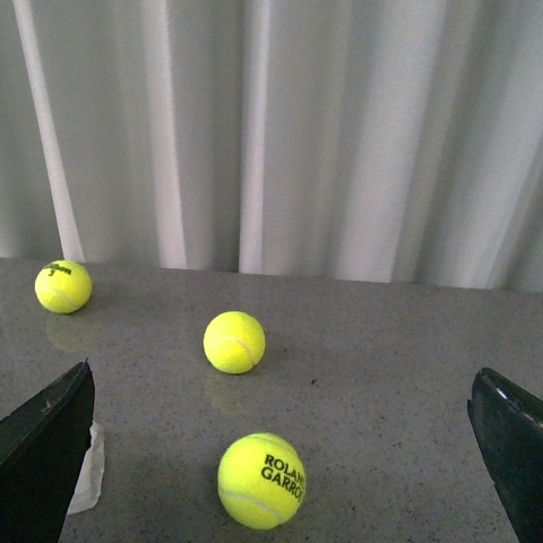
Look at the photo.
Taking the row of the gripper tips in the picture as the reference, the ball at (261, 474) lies below it.
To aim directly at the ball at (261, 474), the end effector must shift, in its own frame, down.
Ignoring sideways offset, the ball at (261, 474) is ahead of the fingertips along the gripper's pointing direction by 0.13 m.
